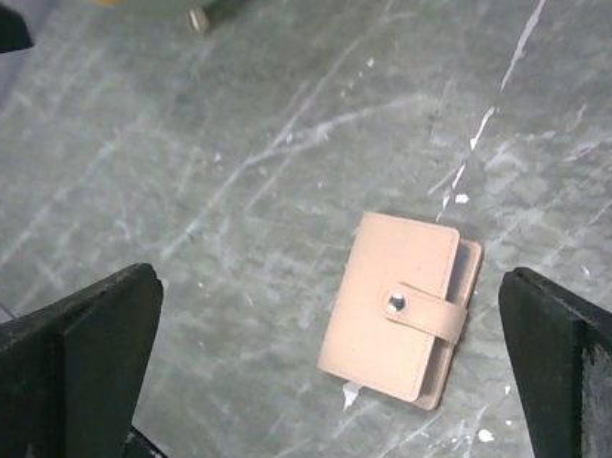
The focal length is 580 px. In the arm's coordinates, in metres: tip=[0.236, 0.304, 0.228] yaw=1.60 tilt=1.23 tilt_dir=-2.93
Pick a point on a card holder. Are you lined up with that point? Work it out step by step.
Card holder: pixel (396, 319)
Spot straight below the gripper: (514, 340)
Error right in the image ≈ -0.064 m
Error up in the image ≈ 0.013 m
Image right, in the arm's axes = (cos(yaw), sin(yaw)) = (cos(1.60), sin(1.60)) = (-0.029, 1.000)
Image up, in the arm's axes = (-sin(yaw), cos(yaw)) = (-1.000, -0.029)
Move = error right * image right + error up * image up = -0.064 * (-0.029, 1.000) + 0.013 * (-1.000, -0.029) = (-0.011, -0.064) m
Goal = tip + move = (0.236, 0.304) + (-0.011, -0.064) = (0.225, 0.240) m
Length of the move = sqrt((-0.011)^2 + (-0.064)^2) = 0.065 m
Lined up (within 0.02 m)? 0.065 >= 0.02, so no
